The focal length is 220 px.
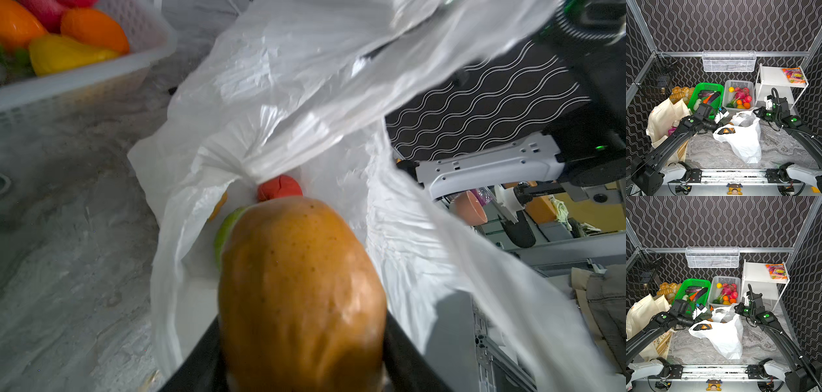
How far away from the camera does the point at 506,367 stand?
608 mm

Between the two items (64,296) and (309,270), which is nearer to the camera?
(309,270)

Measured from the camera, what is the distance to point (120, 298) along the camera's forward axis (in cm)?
24.8

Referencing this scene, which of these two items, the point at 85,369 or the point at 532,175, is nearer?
the point at 85,369

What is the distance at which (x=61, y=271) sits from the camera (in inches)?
9.09

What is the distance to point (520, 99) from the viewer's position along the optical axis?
1.735ft

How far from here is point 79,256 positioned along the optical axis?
0.242 m

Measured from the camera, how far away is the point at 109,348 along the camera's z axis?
23.0 cm

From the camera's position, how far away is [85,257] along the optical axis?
24.4cm

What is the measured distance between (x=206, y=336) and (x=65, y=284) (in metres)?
0.279

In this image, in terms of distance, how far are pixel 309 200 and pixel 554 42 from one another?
24.5 cm

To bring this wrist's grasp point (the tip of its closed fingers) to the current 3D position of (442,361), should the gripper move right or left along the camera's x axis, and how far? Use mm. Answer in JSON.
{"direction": "right", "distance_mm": 307}

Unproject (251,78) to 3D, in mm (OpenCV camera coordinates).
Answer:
(-35, -61, 137)

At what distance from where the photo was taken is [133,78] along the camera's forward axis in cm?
29.9

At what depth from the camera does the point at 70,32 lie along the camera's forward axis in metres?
0.266

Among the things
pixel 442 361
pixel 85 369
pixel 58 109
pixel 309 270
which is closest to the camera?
pixel 309 270

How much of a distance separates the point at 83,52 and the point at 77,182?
14.0cm

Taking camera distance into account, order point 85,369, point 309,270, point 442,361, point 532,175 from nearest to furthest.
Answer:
point 309,270, point 85,369, point 532,175, point 442,361

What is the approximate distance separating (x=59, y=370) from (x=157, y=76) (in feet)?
1.213

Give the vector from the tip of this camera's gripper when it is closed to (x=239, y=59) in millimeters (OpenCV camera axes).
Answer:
(-43, -125, 46)

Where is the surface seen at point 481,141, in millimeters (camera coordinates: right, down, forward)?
(497, -110, 622)

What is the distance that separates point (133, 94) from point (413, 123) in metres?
0.684

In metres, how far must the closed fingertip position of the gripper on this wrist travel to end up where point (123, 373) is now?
0.271

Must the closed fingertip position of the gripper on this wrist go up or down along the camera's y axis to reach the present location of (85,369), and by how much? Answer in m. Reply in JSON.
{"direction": "down", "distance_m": 0.122}

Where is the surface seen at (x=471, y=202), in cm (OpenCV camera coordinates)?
(56.6, 6.4, 75.4)

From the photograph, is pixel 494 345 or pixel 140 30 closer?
pixel 140 30
